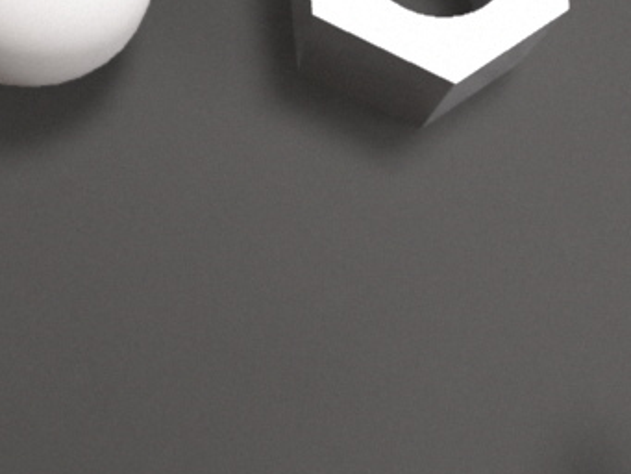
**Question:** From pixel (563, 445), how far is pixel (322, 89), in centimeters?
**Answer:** 6.8 centimeters

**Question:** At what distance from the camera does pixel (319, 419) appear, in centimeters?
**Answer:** 12.5 centimeters

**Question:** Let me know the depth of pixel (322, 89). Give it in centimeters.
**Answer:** 13.5 centimeters

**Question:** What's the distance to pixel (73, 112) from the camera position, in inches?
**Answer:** 5.1 inches

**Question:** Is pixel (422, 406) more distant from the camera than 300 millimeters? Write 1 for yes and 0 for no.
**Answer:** 0

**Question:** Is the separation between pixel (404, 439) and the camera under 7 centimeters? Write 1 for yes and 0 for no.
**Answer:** 0

